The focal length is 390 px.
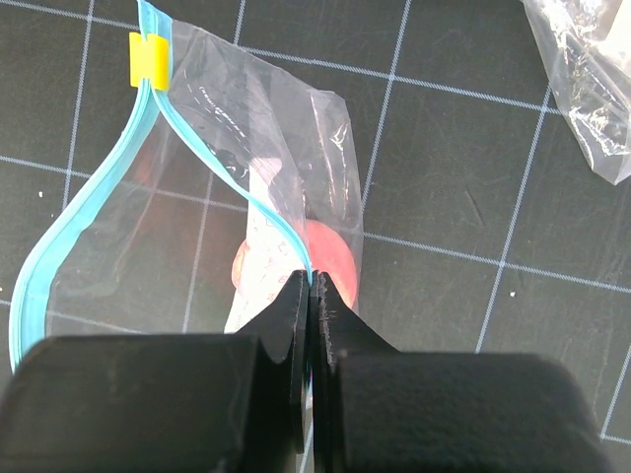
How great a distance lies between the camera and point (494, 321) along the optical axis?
0.898 feet

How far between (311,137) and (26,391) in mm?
170

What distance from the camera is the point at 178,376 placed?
3.2cm

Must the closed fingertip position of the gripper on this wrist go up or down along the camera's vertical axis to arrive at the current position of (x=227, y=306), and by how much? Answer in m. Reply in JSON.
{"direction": "down", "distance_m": 0.034}

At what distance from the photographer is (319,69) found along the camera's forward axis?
0.855 ft

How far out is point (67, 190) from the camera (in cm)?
27.9

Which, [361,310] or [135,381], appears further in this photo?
[361,310]

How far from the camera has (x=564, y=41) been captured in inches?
9.31

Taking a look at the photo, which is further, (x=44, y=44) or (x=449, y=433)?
(x=44, y=44)

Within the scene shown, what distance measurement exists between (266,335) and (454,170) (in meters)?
0.219

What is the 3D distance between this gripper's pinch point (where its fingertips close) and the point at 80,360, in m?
0.118

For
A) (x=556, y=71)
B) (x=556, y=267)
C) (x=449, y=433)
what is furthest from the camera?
(x=556, y=267)

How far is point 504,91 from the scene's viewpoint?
256 mm

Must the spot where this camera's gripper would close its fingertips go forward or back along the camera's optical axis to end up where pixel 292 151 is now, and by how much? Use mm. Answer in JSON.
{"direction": "forward", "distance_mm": 38}

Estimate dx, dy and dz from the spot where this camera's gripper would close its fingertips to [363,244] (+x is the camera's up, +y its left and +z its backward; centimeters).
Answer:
(1.2, -3.5, -12.3)

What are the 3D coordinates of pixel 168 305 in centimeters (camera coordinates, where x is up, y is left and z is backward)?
(-5.2, 11.0, -28.5)

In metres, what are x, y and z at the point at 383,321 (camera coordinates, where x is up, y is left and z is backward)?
(-0.062, -0.048, -0.278)

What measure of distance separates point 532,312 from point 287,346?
254 millimetres

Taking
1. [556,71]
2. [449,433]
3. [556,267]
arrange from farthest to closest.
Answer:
[556,267]
[556,71]
[449,433]

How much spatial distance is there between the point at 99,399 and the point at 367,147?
0.251m

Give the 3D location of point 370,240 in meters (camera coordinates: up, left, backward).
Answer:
(-0.004, -0.037, -0.272)

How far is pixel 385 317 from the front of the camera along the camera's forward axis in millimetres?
278

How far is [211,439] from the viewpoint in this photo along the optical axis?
29mm

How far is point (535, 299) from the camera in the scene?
0.270m

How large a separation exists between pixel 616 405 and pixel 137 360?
0.354 meters

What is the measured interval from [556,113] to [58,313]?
385mm

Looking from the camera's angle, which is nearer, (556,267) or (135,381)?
(135,381)
